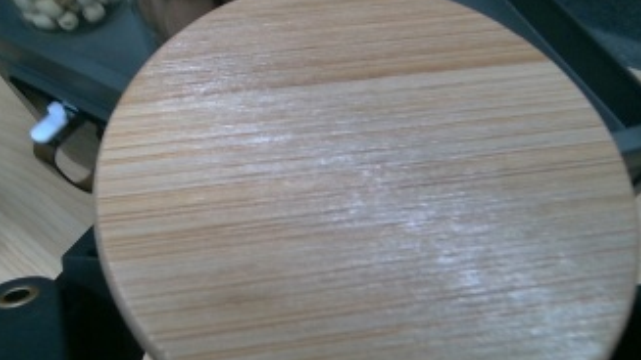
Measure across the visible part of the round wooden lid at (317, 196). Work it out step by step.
Actual size ≈ 8.4 cm
Endpoints: (97, 196), (634, 196)
Size in pixels = 634 − 97 = 537 px
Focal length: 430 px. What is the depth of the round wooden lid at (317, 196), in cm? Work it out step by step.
Depth = focal length × actual size / size in pixels = 430 × 8.4 / 537 = 6.7 cm
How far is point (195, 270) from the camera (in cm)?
6.0
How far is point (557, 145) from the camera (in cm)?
7.0
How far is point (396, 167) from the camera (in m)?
0.068
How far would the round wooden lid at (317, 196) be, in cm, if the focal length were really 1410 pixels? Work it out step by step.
Depth = focal length × actual size / size in pixels = 1410 × 8.4 / 537 = 22.1 cm
